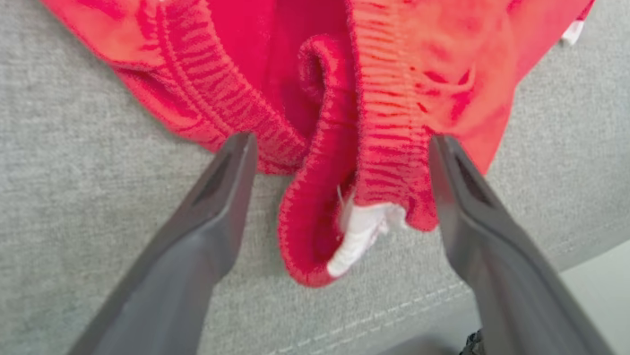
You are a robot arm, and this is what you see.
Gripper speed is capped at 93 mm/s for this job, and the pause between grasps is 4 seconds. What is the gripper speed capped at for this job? 93 mm/s
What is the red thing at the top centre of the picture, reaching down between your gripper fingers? It is a bunched-up piece of red fabric, which looks like a garment with ribbed edges.
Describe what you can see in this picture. Your two dark gripper fingers are on either side of a crumpled red garment with ribbed bands and a bit of white material, lying on a grey fabric surface with a stitched seam.
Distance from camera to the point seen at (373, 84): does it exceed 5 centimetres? Yep
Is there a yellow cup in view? No, there is no yellow cup in view.
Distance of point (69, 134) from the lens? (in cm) The depth is 11.2 centimetres.
